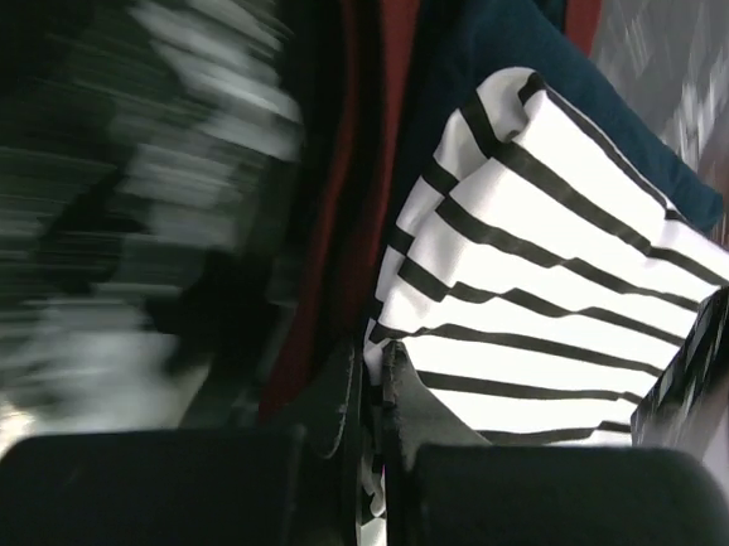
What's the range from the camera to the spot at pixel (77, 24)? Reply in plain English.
Approximately 9.7cm.

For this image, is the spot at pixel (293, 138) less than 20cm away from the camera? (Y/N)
Y

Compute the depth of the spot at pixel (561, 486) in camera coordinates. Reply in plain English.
The camera is 3.2cm from the spot at pixel (561, 486).

